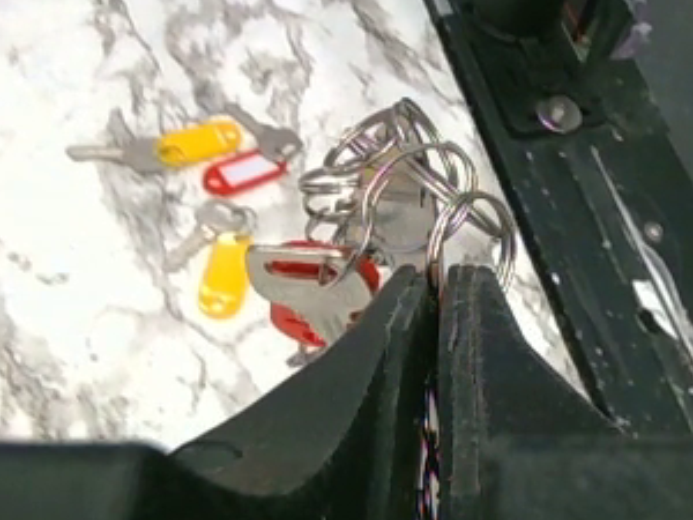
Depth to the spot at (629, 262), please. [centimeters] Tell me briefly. It's about 52.4 centimetres away.
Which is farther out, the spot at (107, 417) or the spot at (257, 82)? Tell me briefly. The farther one is the spot at (257, 82).
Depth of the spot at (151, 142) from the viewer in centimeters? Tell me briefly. Its depth is about 51.9 centimetres.
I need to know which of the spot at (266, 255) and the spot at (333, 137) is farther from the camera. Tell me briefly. The spot at (333, 137) is the farther one.
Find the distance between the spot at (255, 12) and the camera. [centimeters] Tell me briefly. Looks like 58.0 centimetres.
